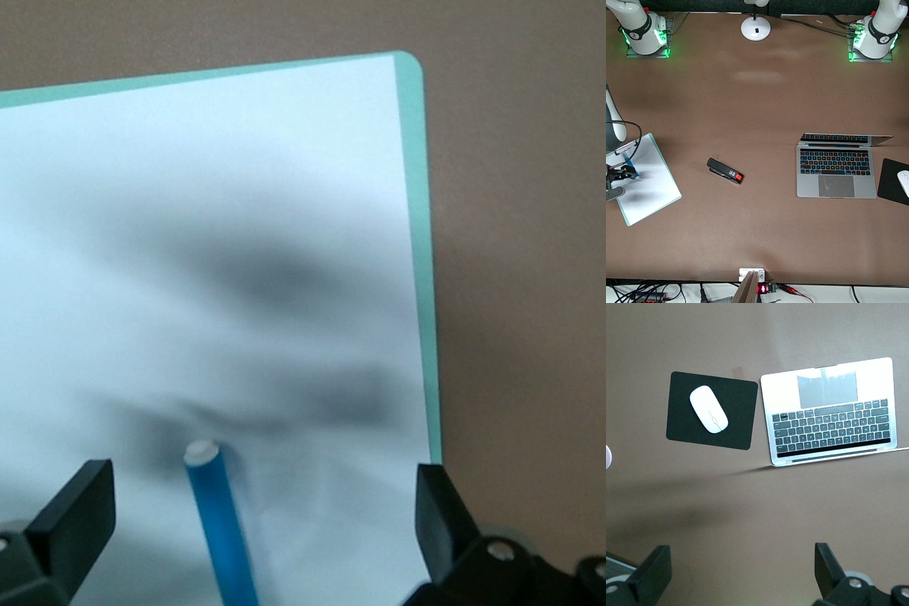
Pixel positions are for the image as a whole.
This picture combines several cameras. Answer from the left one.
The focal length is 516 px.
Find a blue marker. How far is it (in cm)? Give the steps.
Position in the image: (221, 533)
Opposite edges: (204, 529), (238, 520)
Span in pixels = √((238 - 204)² + (529 - 520)²) = 35 px
Physical span ≈ 1.5 cm
Depth = focal length × physical span / span in pixels = 516 × 1.5 / 35 = 22.1 cm
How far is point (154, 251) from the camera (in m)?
0.211
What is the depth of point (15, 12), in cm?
19.6
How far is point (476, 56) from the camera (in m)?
0.201
